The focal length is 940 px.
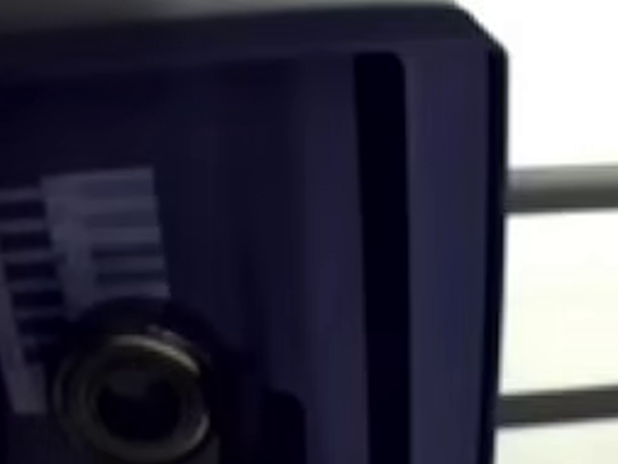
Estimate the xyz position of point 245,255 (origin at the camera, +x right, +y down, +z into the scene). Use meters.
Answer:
(-0.011, 0.004, 0.169)

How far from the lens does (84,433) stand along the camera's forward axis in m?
0.171

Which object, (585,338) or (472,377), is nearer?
(472,377)

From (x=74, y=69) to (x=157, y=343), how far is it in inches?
2.15

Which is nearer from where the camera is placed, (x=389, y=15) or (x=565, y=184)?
(x=389, y=15)

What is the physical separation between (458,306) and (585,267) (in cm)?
4.3

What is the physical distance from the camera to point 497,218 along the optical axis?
141 millimetres

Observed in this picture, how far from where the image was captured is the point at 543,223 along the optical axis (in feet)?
0.576

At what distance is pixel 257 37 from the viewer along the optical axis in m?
0.138

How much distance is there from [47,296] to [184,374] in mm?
30

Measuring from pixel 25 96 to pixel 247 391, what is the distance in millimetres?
65

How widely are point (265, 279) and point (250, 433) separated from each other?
0.103ft

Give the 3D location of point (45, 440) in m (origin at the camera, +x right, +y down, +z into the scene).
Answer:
(-0.054, 0.043, 0.185)

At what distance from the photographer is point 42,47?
0.147 metres

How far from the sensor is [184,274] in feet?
0.558

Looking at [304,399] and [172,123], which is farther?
[304,399]

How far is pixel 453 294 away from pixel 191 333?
50 millimetres

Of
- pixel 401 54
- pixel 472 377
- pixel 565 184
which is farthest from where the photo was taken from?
pixel 565 184

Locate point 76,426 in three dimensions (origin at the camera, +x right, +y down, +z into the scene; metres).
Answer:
(-0.044, 0.036, 0.171)

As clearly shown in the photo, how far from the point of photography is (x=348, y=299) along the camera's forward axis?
0.569 ft

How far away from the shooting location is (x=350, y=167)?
0.163 meters

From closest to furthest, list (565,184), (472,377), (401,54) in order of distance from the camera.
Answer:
(401,54), (472,377), (565,184)

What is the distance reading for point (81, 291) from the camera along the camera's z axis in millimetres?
171
